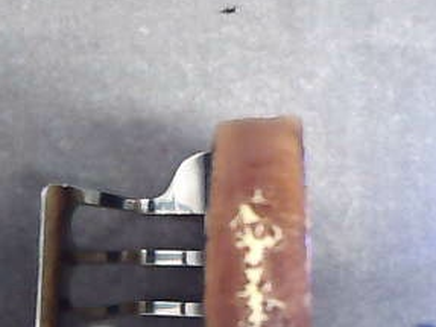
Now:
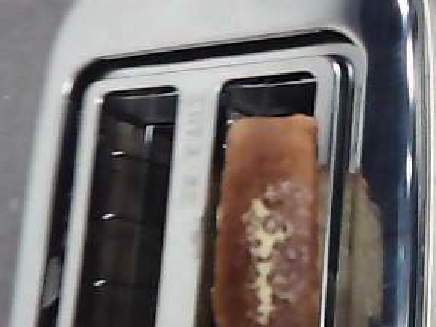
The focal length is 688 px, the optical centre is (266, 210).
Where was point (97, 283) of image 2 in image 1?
out of view
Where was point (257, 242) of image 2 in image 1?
moved
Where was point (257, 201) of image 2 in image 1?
moved
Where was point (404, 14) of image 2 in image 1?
out of view
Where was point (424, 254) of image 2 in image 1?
out of view
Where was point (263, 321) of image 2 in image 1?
moved
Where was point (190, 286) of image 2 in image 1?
out of view
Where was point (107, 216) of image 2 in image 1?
out of view
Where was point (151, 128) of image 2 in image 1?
out of view
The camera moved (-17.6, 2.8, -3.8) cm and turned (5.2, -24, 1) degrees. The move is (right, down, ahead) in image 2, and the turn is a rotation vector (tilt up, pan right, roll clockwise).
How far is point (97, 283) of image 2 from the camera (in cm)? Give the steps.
Match in image 1: out of view, so can't triangulate
Estimated depth ≈ 26.4 cm
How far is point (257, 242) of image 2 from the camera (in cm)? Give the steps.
Match in image 1: it moved, so can't triangulate
Estimated depth ≈ 11.3 cm
